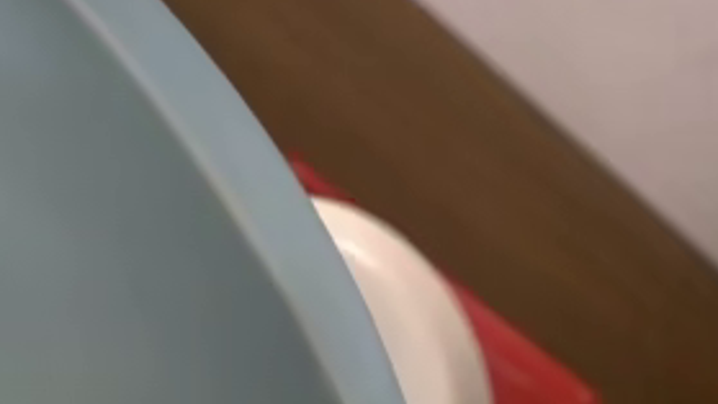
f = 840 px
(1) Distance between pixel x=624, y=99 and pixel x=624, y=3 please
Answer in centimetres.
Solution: 8.2 centimetres
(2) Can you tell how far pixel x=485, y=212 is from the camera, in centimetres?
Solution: 55.0 centimetres
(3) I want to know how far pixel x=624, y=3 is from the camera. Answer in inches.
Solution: 22.6 inches
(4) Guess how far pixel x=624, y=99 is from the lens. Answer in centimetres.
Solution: 63.0 centimetres
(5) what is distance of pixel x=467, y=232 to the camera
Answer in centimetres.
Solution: 52.9 centimetres
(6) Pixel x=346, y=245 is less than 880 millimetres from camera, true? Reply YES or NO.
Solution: YES
